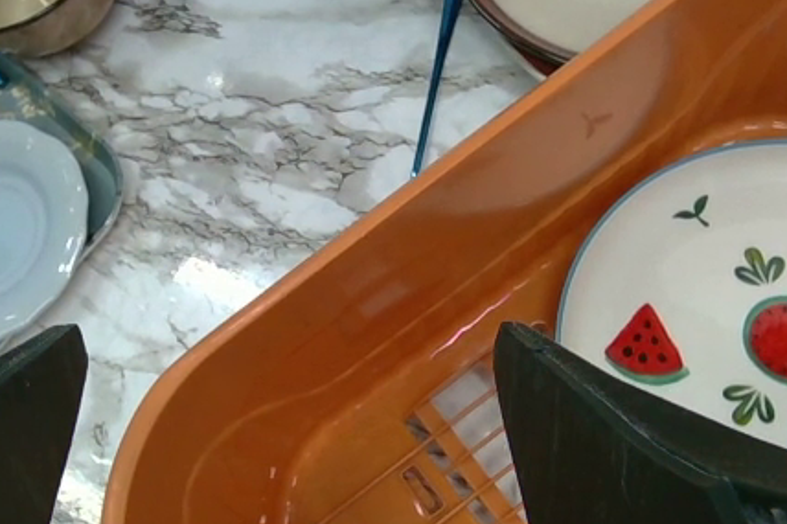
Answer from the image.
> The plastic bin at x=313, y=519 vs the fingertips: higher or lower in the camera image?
lower
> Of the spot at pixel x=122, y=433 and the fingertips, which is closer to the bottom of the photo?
the spot at pixel x=122, y=433
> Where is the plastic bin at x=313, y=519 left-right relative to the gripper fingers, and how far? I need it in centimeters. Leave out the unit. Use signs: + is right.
0.5
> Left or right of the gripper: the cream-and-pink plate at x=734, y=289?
right
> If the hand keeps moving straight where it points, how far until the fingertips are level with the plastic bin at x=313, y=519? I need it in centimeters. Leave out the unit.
4.2
